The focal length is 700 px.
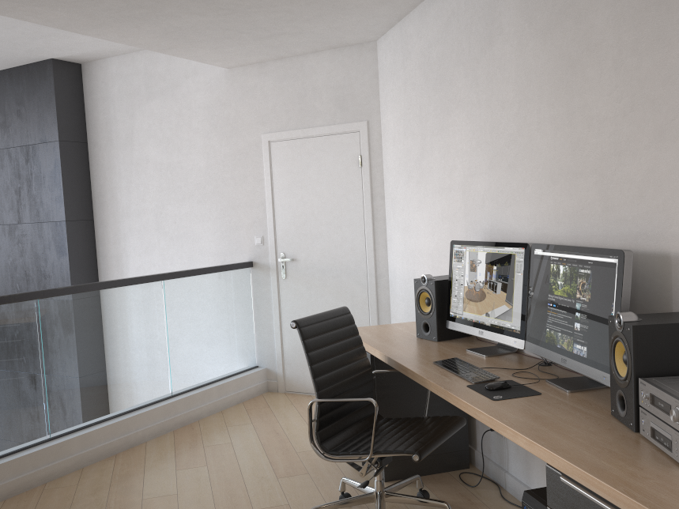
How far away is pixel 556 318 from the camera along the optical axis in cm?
271

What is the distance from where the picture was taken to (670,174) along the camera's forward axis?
2257 mm

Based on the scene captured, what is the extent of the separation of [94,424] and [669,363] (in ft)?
11.8

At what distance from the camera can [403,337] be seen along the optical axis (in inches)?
152

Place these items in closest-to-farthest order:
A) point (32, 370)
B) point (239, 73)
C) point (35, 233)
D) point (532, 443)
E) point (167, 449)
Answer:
point (532, 443), point (32, 370), point (167, 449), point (239, 73), point (35, 233)

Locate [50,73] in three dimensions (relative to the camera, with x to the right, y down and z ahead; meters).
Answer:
(-2.62, -1.65, 6.49)

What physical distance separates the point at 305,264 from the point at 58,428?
218 centimetres

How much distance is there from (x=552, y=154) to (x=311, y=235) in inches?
113

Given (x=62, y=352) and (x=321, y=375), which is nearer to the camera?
(x=321, y=375)

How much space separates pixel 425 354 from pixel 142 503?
5.53 feet

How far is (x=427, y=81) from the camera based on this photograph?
425cm

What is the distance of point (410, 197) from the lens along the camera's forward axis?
4.66m

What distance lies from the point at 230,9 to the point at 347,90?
1.31 metres

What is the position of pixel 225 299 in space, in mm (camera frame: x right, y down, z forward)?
(-905, 363, 5615)

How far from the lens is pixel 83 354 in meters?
4.44

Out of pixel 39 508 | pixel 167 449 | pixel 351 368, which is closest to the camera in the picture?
pixel 351 368

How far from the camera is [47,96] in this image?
654cm

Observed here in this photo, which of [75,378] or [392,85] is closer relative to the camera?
[75,378]

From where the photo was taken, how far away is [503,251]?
3.18 metres

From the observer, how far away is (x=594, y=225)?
2.68 meters

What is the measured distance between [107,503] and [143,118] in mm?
3728

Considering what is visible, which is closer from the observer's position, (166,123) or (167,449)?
(167,449)

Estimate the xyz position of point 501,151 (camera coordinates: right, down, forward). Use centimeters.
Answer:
(79, -50, 338)
